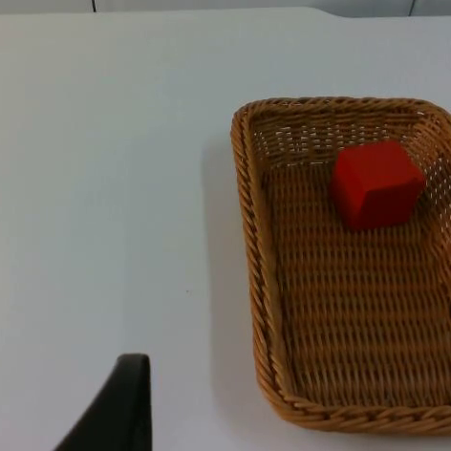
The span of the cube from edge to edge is 7.4 centimetres.
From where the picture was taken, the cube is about 45.1 centimetres away.
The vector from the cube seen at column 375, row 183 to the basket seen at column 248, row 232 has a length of 10.8 centimetres.
